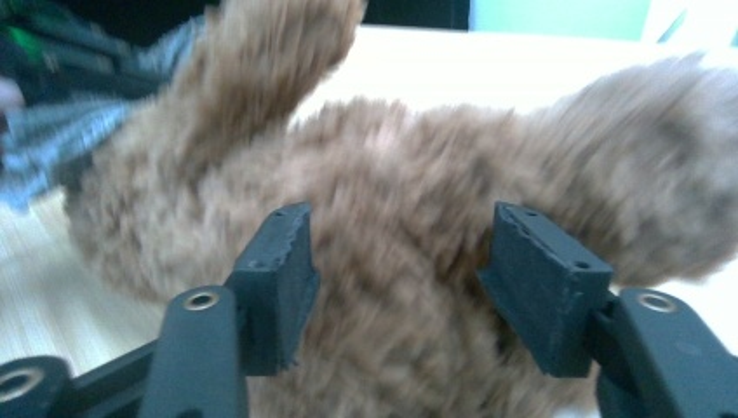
Relative to the surface at (53, 384), the surface at (98, 75) is further back by 0.16 m.
The range from the camera to the surface at (437, 56) is 0.51 m.
The depth of the surface at (530, 244) is 0.08 m.
The real-world distance between the surface at (530, 244) and the surface at (512, 70) is approximately 0.41 m.
When the surface at (566, 316) and the surface at (512, 70) are compared by distance to the camera, the closer is the surface at (566, 316).
The actual distance between the surface at (437, 56) and the surface at (566, 316) is close to 0.50 m.
The z-distance from the camera to the surface at (554, 75) is 0.41 m.
